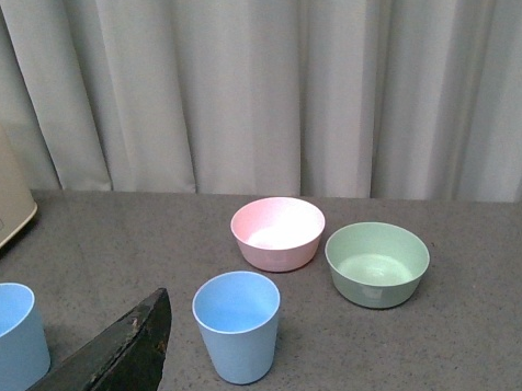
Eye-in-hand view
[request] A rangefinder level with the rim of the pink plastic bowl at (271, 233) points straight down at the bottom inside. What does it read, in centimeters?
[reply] 5
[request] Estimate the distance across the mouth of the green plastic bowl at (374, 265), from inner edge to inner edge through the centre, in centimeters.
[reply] 11
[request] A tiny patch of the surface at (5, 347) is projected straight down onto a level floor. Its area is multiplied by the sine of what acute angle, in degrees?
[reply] 5
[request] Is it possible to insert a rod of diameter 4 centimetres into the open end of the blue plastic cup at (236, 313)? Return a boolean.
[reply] True
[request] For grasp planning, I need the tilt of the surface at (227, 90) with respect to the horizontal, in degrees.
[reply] 88
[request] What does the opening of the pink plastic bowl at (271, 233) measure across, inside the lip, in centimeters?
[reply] 11
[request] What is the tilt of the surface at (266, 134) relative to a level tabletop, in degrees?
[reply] 85
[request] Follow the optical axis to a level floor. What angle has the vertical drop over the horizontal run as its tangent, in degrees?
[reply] 28
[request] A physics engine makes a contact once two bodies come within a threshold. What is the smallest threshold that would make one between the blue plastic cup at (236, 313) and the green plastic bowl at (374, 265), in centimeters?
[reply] 9
